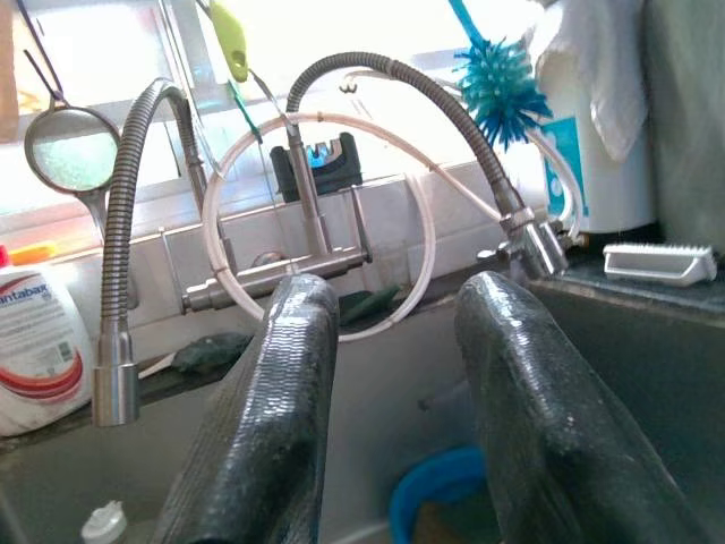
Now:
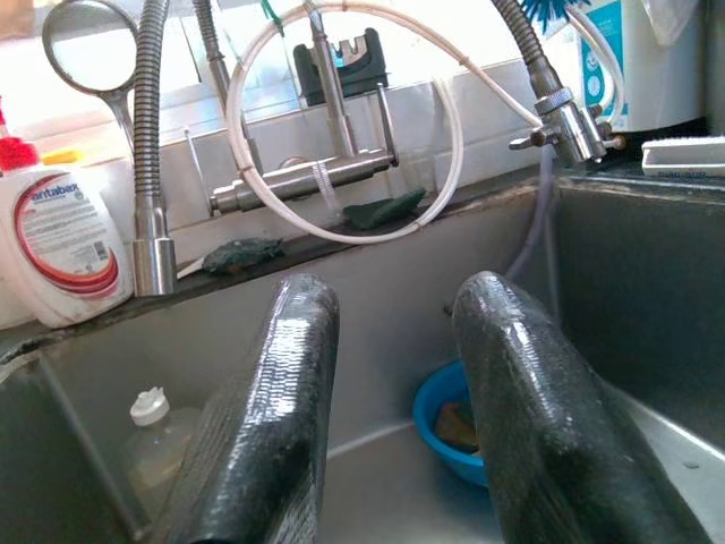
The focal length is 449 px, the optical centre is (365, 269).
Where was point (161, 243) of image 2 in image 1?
[124, 369]
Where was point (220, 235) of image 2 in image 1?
[192, 330]
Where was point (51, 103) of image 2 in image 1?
[28, 197]
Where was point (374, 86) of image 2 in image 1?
[348, 185]
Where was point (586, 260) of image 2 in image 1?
hidden
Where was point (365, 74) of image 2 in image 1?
[340, 173]
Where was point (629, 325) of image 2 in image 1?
hidden
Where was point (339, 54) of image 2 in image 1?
[315, 155]
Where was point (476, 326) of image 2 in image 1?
on the gripper
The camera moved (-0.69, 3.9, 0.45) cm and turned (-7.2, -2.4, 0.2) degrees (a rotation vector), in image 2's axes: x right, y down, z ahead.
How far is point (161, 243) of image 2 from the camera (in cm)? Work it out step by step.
Match in image 1: (124, 369)
Lens distortion: small
With the camera's turn undone = (124, 369) rotated by (7.2, 2.4, -0.2) degrees = (152, 310)
Shift in y = 310 − 243 = 67 px
Pixels from centre = 310 − 269 = 41 px
Depth = (focal length × move down − pixels from centre × move ahead) / shift = (449 × 3.9 − 41 × 0.45) / 67 = (1751.1 − 18.45) / 67 = 1732.65 / 67 = 25.9 cm
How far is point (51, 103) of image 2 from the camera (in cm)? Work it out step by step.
Match in image 1: (28, 197)
Lens distortion: small
With the camera's turn undone = (28, 197) rotated by (7.2, 2.4, -0.2) degrees = (47, 142)
Shift in y = 142 − 103 = 39 px
Pixels from centre = 142 − 269 = -127 px
Depth = (focal length × move down − pixels from centre × move ahead) / shift = (449 × 3.9 − (-127) × 0.45) / 39 = (1751.1 − (-57.15)) / 39 = 1808.25 / 39 = 46.4 cm
